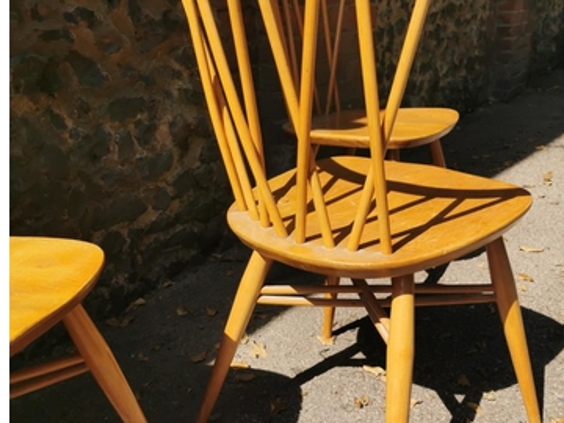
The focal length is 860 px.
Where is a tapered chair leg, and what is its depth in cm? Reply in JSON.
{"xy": [395, 414], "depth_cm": 103.5}
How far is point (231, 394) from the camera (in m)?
1.406
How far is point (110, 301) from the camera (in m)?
1.605
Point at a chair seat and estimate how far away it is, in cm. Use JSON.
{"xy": [412, 220], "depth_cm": 111.6}
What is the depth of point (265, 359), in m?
1.501
